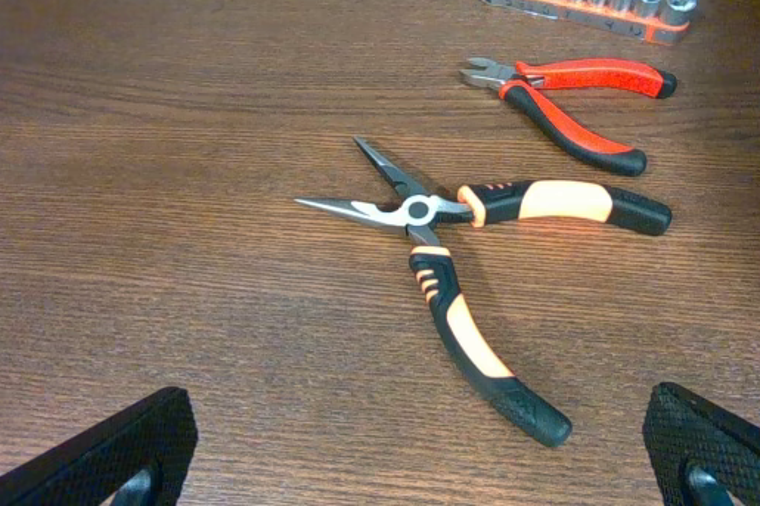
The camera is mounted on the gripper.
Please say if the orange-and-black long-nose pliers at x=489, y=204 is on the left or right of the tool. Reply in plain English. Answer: Easy: right.
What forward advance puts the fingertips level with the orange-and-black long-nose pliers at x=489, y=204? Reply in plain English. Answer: 125 mm along the approach axis.
